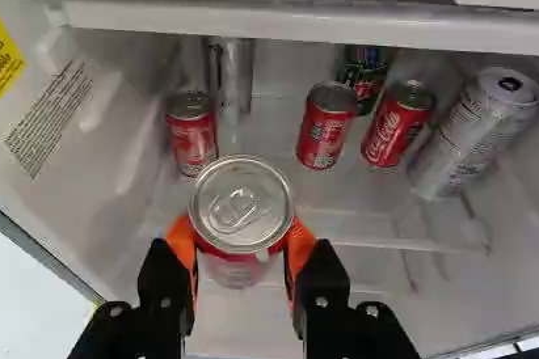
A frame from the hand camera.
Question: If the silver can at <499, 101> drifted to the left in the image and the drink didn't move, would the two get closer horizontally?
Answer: Yes.

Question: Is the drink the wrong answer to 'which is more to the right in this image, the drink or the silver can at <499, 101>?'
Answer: Yes.

